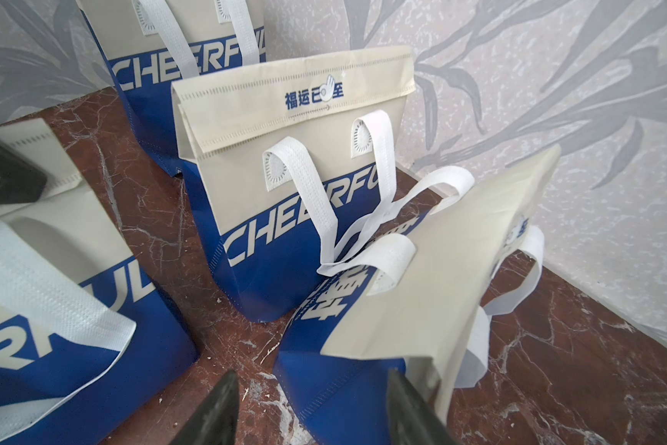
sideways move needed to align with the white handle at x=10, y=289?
left 0.147 m
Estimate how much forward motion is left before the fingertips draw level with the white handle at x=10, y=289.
roughly 0.037 m
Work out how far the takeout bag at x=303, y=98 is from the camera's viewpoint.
roughly 0.174 m
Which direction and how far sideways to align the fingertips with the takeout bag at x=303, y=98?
left 0.007 m
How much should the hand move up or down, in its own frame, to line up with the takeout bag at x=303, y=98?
up 0.085 m
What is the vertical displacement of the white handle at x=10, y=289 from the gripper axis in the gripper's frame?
up 0.009 m
